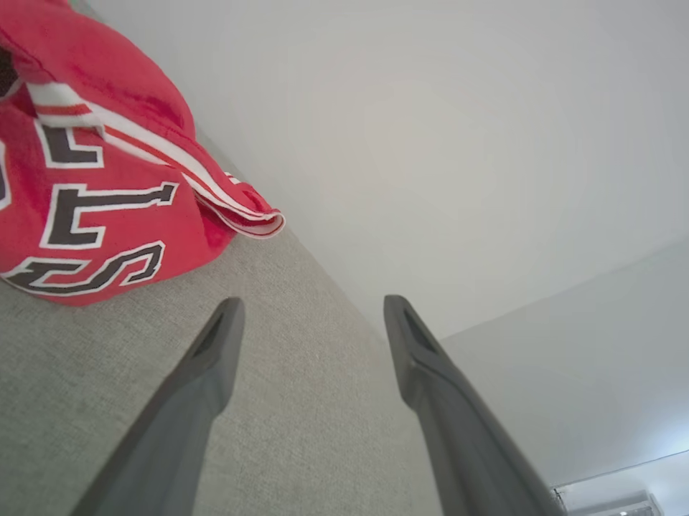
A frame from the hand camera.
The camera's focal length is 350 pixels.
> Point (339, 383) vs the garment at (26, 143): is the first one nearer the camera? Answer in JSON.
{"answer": false}
